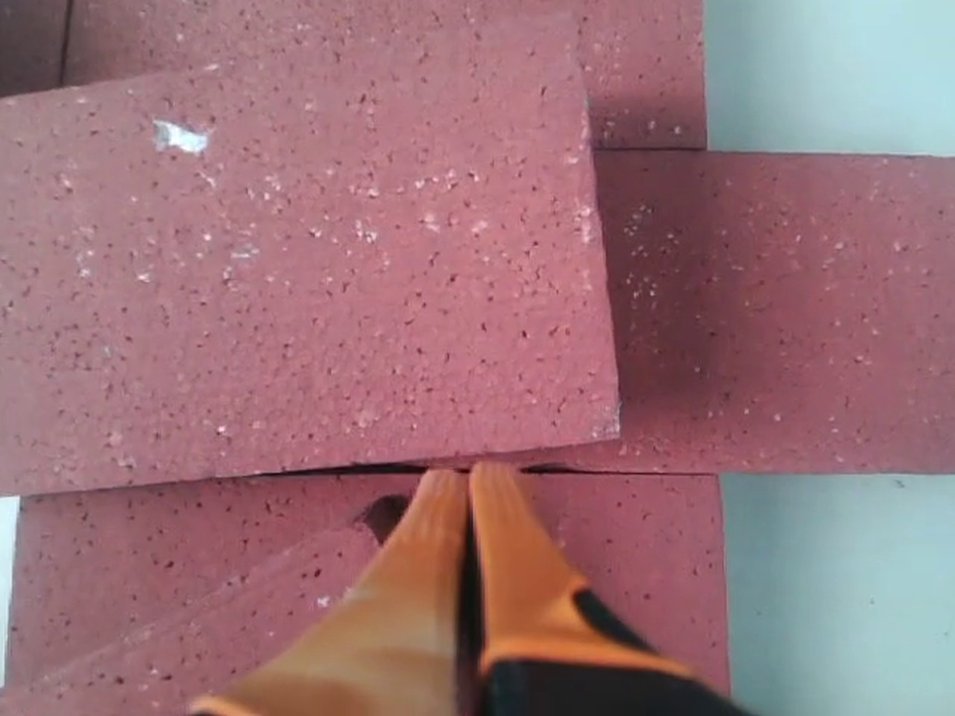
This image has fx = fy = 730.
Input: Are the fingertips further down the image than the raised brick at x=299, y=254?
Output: Yes.
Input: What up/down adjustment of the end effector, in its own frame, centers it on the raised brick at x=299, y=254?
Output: Moving 2 cm up aligns it.
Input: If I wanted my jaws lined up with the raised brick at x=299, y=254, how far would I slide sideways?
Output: 5 cm left.
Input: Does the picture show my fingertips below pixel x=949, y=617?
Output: No.
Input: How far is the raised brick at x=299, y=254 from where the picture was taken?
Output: Looks like 21 cm.
